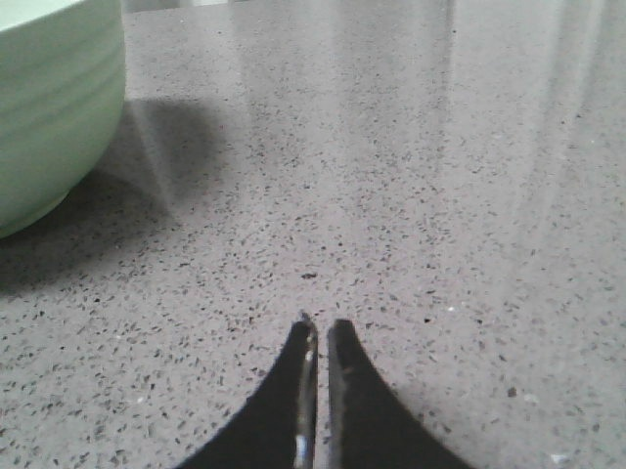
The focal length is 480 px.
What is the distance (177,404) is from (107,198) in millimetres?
139

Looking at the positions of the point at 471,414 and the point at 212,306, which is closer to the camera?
the point at 471,414

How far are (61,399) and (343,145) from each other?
186 mm

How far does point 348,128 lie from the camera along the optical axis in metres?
0.293

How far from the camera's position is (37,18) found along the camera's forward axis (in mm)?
165

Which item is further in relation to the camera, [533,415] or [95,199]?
[95,199]

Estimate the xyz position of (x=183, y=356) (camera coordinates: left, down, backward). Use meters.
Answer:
(0.046, 0.045, -0.165)

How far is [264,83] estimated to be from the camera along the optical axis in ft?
1.199

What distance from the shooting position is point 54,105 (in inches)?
7.17

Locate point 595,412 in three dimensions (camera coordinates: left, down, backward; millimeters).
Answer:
(-79, 53, -136)

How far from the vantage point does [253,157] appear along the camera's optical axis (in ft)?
0.899

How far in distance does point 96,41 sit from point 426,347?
173mm

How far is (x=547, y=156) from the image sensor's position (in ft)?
0.808

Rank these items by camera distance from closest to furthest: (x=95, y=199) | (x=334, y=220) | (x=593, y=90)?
(x=334, y=220) → (x=95, y=199) → (x=593, y=90)

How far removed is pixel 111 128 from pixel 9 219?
61 mm

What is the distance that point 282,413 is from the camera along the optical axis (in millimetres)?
76

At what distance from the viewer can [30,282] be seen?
0.203 meters

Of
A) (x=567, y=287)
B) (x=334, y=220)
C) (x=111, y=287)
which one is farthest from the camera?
(x=334, y=220)

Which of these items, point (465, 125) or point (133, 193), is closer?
point (133, 193)

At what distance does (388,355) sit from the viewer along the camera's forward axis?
0.158 meters

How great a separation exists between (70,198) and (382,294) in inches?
6.93

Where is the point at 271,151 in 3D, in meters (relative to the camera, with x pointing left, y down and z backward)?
(0.026, -0.042, -0.277)

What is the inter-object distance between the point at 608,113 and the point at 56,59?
28.1cm
